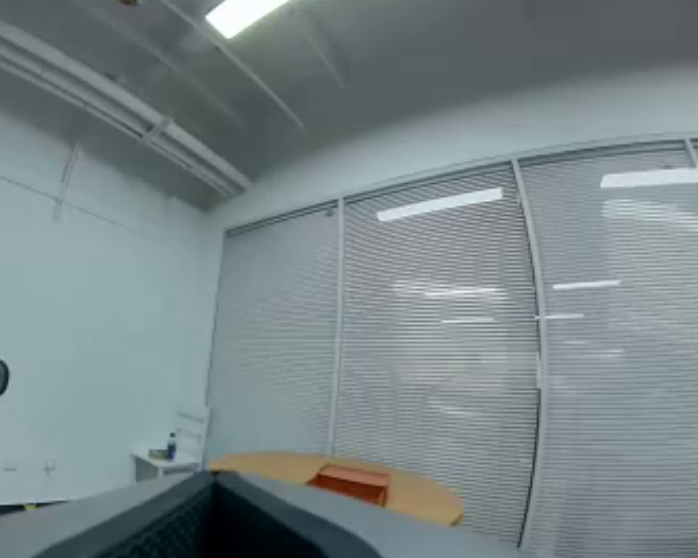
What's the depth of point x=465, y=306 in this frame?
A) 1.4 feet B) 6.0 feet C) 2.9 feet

B

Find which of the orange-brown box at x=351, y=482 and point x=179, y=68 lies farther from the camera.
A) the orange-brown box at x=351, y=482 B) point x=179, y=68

B

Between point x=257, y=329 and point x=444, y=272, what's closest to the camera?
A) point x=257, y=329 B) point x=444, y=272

B

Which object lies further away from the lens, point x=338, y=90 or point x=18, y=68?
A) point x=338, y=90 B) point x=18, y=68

A

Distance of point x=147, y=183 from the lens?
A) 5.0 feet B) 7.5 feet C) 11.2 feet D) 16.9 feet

B

